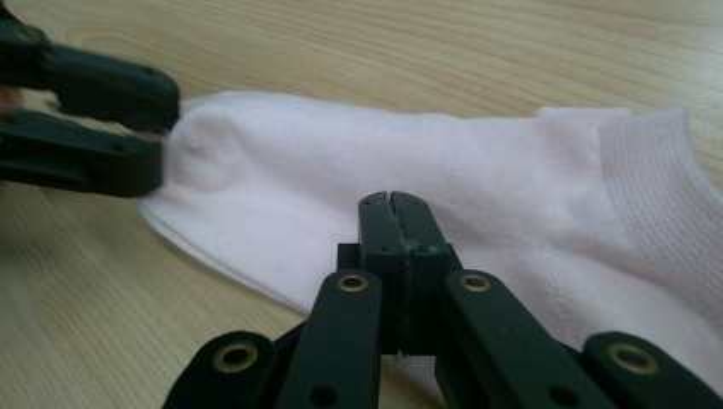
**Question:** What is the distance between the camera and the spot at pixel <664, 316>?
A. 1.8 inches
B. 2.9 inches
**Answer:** B.

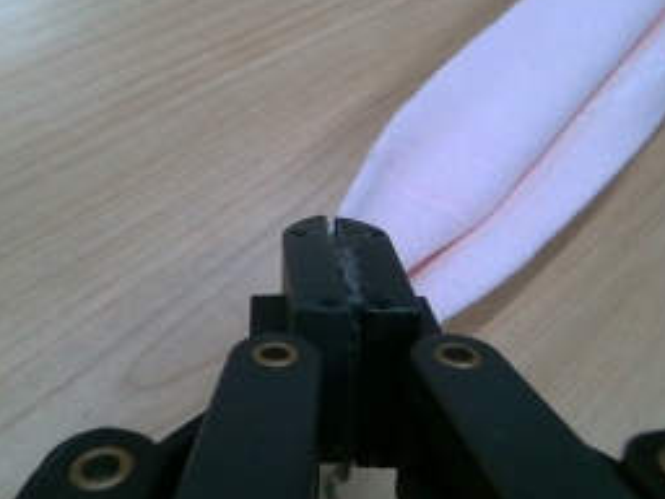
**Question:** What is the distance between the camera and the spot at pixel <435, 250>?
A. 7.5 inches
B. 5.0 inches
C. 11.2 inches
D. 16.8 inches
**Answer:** B.

